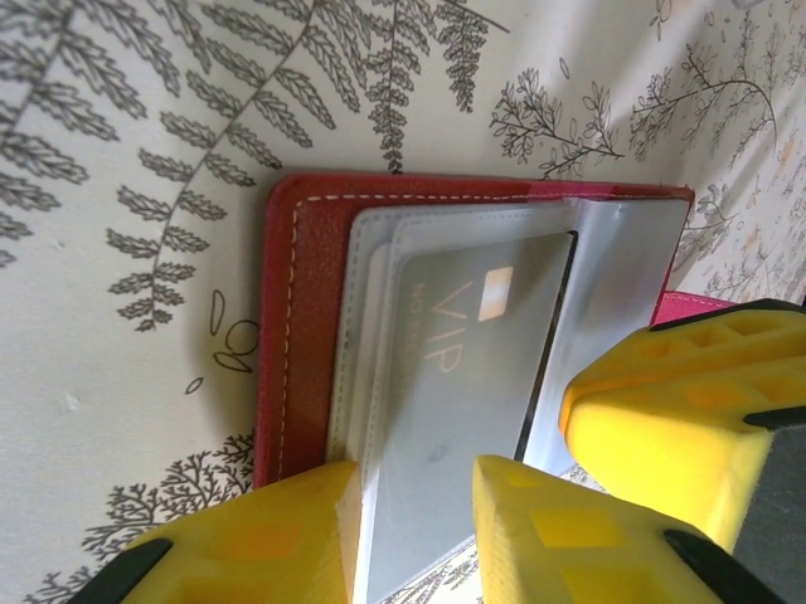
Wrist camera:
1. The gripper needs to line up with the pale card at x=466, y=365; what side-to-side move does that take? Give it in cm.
right 1.1 centimetres
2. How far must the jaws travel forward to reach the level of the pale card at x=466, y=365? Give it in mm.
approximately 22 millimetres
